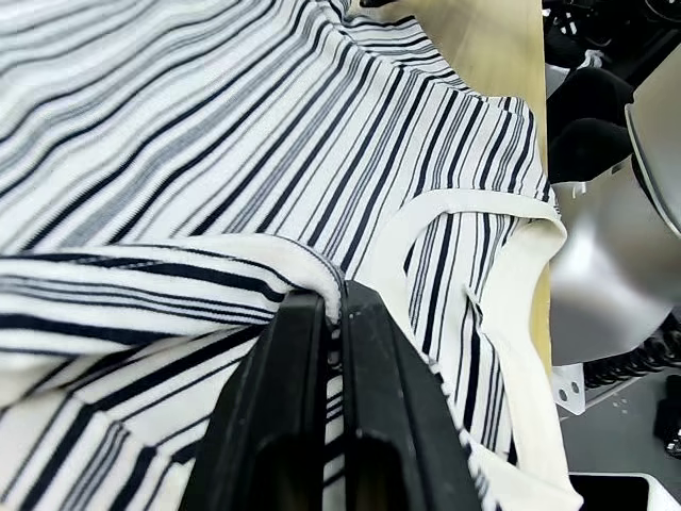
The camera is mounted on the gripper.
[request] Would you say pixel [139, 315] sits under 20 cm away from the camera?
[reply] yep
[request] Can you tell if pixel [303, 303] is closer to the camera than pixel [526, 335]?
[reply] yep
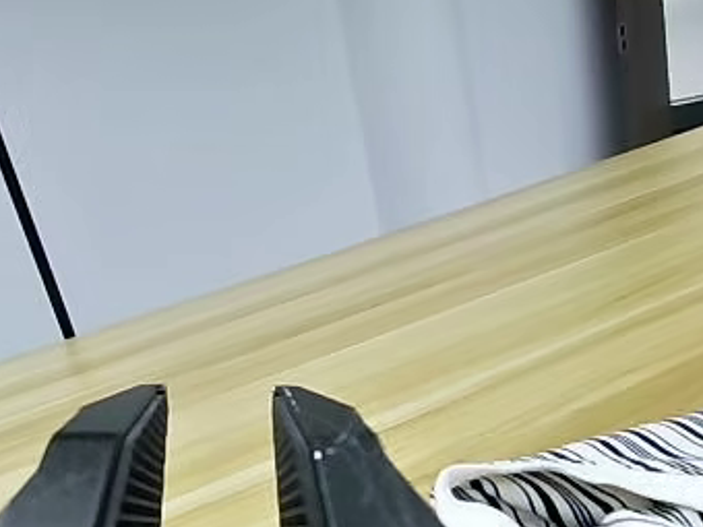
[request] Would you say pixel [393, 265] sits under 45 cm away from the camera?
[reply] nope
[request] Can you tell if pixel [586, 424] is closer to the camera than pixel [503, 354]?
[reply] yep
